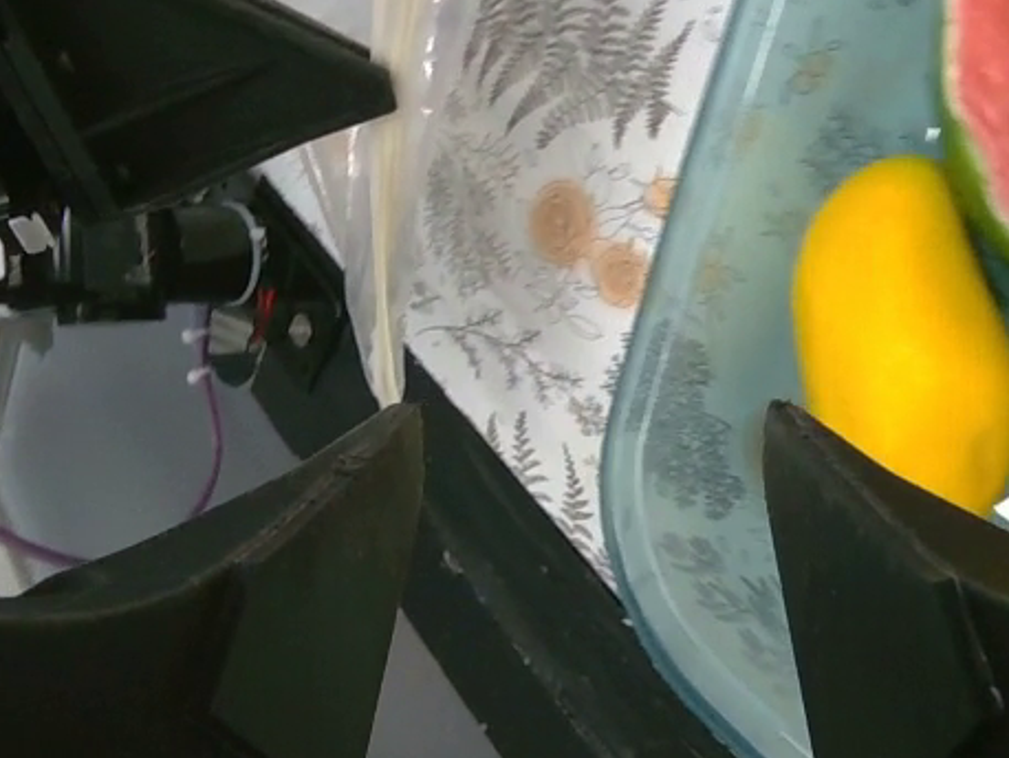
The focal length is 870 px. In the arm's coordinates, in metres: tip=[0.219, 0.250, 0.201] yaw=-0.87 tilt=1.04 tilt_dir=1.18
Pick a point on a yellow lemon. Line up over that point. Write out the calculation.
Yellow lemon: pixel (910, 366)
Spot straight below the gripper: (873, 376)
Offset right in the image ~ 0.010 m
Offset up in the image ~ 0.004 m
Image right, in the arm's axes = (cos(yaw), sin(yaw)) = (cos(-0.87), sin(-0.87)) = (0.645, -0.764)
Image up, in the arm's axes = (-sin(yaw), cos(yaw)) = (0.764, 0.645)
Move = offset right * image right + offset up * image up = 0.010 * (0.645, -0.764) + 0.004 * (0.764, 0.645) = (0.010, -0.005) m
New position = tip + move = (0.219, 0.250) + (0.010, -0.005) = (0.229, 0.245) m
Distance to move = sqrt(0.010**2 + (-0.005)**2) = 0.011 m
Lined up before moving (within 0.02 m)? 0.011 < 0.02, so yes
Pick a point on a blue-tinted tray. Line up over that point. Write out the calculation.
Blue-tinted tray: pixel (822, 89)
Spot straight below the gripper: (873, 376)
Offset right in the image ~ -0.038 m
Offset up in the image ~ 0.100 m
Image right, in the arm's axes = (cos(yaw), sin(yaw)) = (cos(-0.87), sin(-0.87)) = (0.645, -0.764)
Image up, in the arm's axes = (-sin(yaw), cos(yaw)) = (0.764, 0.645)
Move = offset right * image right + offset up * image up = -0.038 * (0.645, -0.764) + 0.100 * (0.764, 0.645) = (0.052, 0.094) m
New position = tip + move = (0.219, 0.250) + (0.052, 0.094) = (0.271, 0.344) m
Distance to move = sqrt(0.052**2 + 0.094**2) = 0.107 m
Lined up before moving (within 0.02 m)? 0.107 >= 0.02, so no
